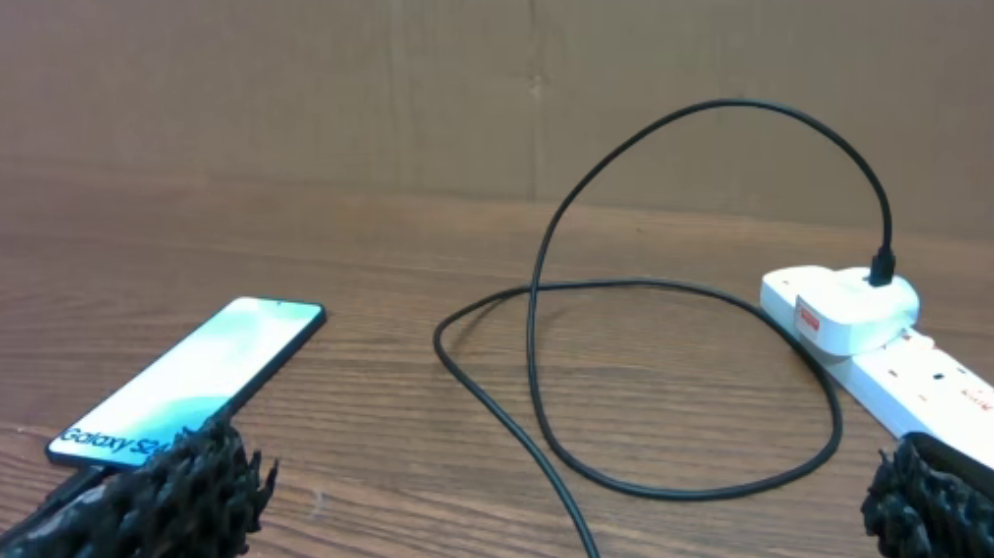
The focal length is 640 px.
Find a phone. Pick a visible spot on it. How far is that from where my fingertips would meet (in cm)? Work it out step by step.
Where the fingertips would meet: pixel (580, 463), depth ≈ 9.5 cm
Phone: pixel (219, 366), depth ≈ 39.6 cm
Forward = object depth - fingertip depth = 39.6 - 9.5 = 30.1 cm
Right of the fingertips ≈ -22.6 cm
Down from the fingertips ≈ 5.1 cm
Distance = √(forward² + right² + down²) = √(30.1² + (-22.6)² + 5.1²) = 38.0 cm
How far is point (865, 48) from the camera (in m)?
0.55
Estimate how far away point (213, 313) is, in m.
0.46
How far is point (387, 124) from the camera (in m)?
0.66
